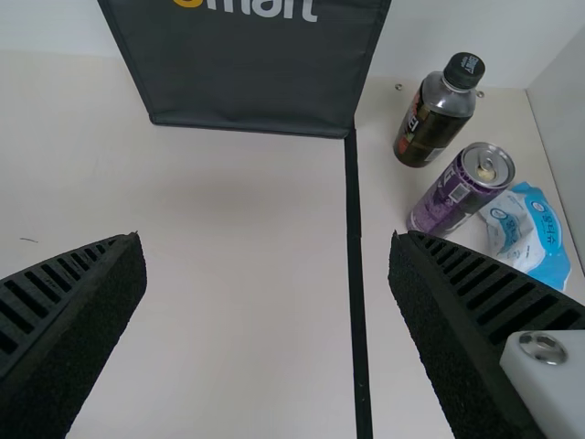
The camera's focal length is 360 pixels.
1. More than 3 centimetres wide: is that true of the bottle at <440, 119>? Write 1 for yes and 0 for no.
1
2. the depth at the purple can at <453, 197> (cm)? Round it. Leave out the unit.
38
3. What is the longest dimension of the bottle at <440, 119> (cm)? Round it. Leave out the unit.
16
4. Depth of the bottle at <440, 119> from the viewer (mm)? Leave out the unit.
434
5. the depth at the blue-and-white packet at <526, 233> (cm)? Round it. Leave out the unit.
43
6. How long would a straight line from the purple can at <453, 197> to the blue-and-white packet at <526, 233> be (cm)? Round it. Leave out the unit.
13
